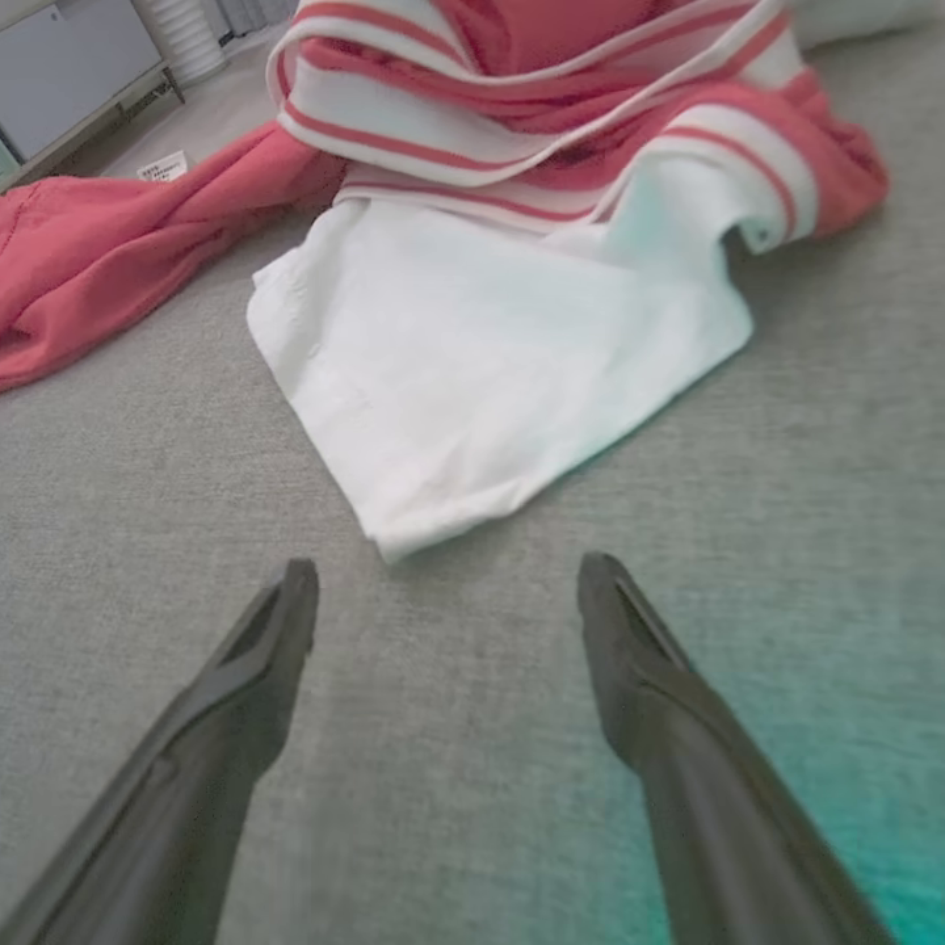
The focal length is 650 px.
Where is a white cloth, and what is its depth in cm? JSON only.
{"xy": [474, 343], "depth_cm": 15.2}
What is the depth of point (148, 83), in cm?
241.9
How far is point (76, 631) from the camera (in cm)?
15.2
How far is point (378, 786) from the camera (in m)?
0.11
